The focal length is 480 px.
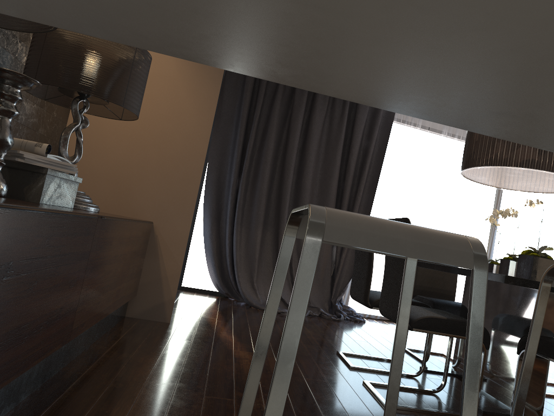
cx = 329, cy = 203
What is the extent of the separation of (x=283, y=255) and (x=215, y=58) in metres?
0.57

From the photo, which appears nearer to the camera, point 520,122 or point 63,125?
point 520,122

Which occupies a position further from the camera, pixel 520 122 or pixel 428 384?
pixel 428 384

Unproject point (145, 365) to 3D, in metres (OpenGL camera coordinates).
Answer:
(-0.90, -0.80, -2.33)

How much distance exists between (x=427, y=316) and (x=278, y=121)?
11.0ft

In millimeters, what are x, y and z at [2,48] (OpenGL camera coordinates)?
(-1603, 758, -2335)

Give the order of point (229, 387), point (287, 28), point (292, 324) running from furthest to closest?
point (229, 387) → point (292, 324) → point (287, 28)

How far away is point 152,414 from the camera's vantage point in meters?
1.78

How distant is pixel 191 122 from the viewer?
11.5 ft

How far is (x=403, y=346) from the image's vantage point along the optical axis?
3.93 ft

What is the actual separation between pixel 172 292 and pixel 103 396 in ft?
5.19

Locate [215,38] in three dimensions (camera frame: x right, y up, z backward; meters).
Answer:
(-0.14, 0.21, -0.61)

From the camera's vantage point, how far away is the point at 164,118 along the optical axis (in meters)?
3.48

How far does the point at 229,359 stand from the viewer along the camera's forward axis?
8.96 feet

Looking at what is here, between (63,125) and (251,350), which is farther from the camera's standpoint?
(63,125)

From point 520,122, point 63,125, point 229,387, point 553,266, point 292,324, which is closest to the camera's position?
point 520,122

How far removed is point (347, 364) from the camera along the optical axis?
315 centimetres

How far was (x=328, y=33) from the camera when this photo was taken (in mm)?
534

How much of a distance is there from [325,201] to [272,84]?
4.76 ft

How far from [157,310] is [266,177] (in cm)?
211

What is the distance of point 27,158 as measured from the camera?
2.00 m

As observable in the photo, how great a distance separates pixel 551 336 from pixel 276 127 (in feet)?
11.5

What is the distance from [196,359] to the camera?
2.60 meters
